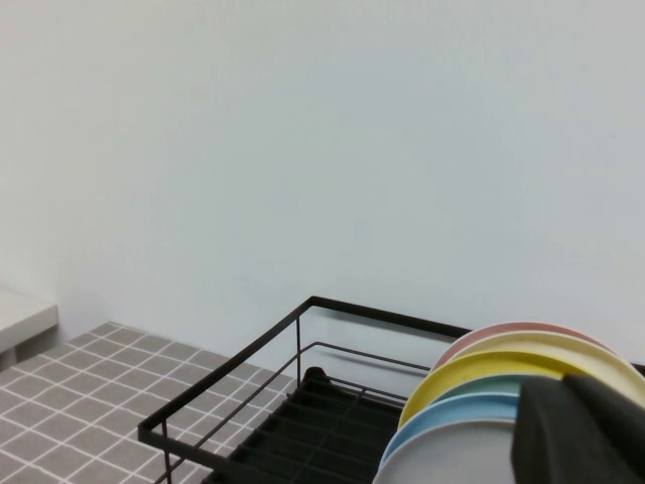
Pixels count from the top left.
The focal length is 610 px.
Of point 66,222 and point 529,218, which has the smaller depth? Format: JSON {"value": "point 529,218"}
Point 282,399 is it farther from camera than point 87,176? Format: JSON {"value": false}
Judge whether point 179,176 lies more than 60 centimetres away from the camera. Format: JSON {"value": true}
Which sits in front relative to the camera, point 323,164 or point 628,405? Format: JSON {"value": "point 628,405"}
distance point 282,399 and point 529,218
I need it in cm. Format: JSON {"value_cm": 33.3}
Report the point-to-point distance between point 66,222 and point 628,405. I need it in cm. Format: JSON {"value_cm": 84.7}
